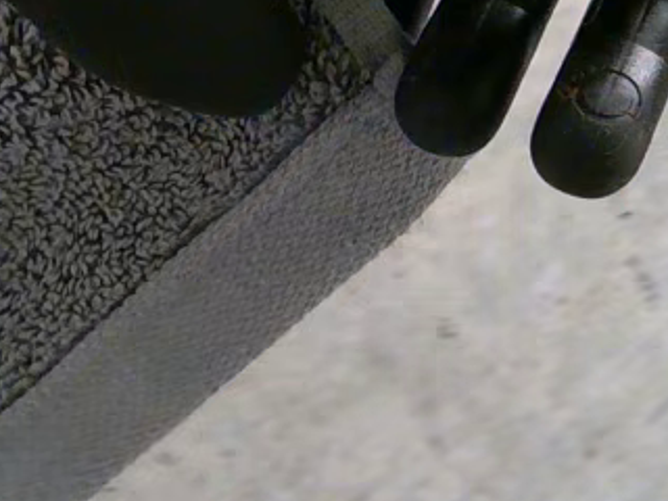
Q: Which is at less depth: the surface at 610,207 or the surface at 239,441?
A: surface at 239,441
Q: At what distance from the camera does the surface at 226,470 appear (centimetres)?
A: 56.1
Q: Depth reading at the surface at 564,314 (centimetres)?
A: 63.8
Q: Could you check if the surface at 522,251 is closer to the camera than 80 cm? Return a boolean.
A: True
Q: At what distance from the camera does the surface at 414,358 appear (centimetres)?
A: 60.4
